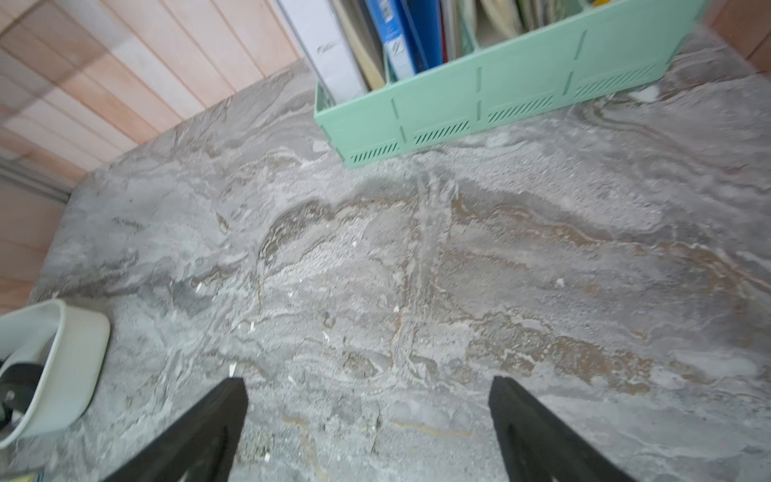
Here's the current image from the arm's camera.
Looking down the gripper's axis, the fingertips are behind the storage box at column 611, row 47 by 212 mm.
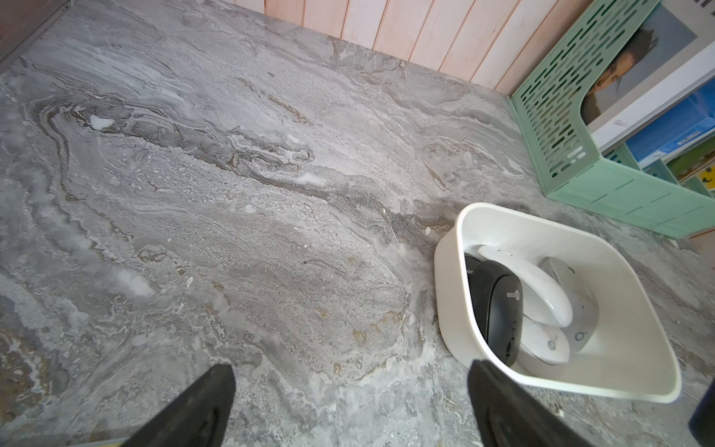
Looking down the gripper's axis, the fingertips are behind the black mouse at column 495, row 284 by 120 mm.
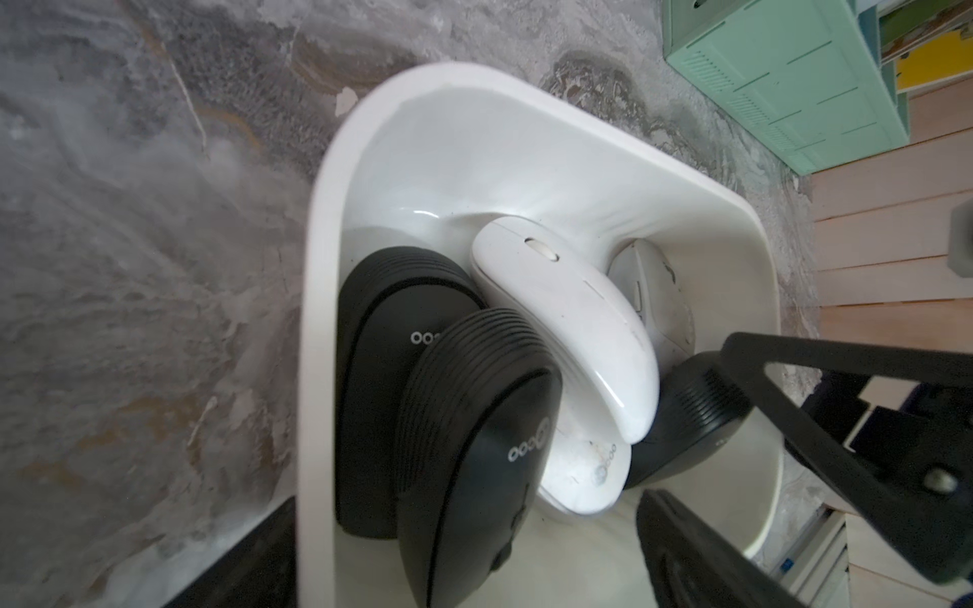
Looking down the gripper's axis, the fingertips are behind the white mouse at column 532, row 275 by 60 mm.
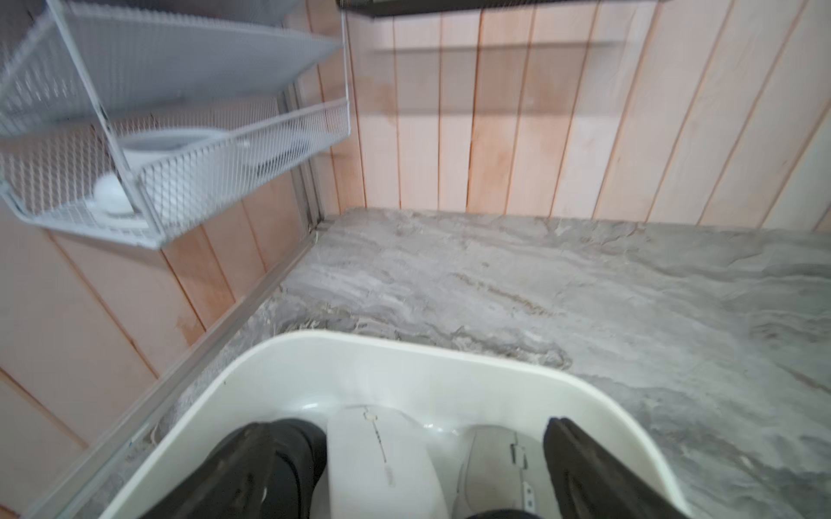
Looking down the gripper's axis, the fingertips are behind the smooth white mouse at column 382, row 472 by 27 mm.
